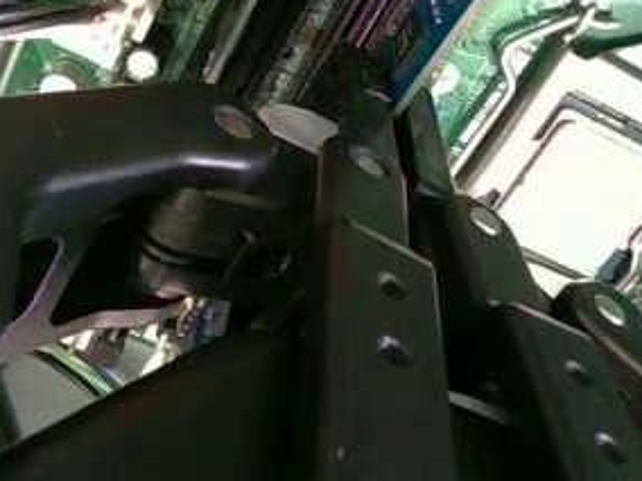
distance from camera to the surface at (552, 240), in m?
About 0.197 m
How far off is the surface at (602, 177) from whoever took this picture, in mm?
About 189 mm
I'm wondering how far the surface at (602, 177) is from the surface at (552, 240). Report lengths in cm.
About 1.8 cm
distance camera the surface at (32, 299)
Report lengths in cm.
About 10.4 cm
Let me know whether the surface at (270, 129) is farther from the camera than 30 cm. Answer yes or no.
No
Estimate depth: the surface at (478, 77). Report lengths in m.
About 0.181 m
